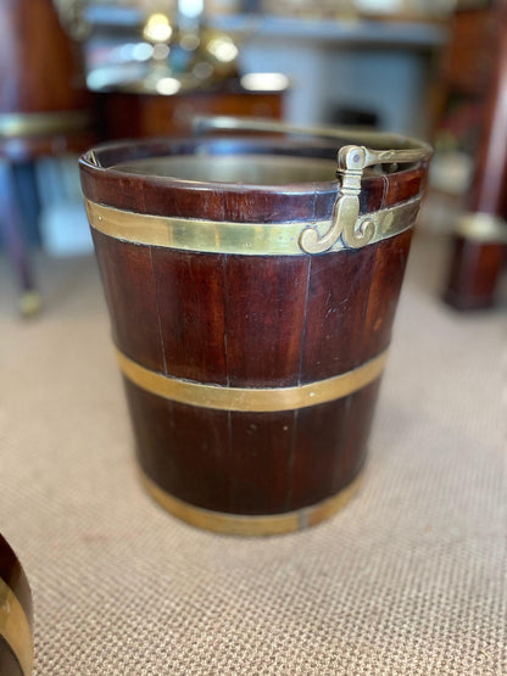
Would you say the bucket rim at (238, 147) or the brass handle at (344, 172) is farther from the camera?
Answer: the bucket rim
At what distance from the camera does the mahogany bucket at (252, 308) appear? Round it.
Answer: 0.80 m
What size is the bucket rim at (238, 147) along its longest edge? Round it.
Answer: 0.44 m
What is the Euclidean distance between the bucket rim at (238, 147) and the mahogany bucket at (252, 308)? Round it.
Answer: 0.35 m
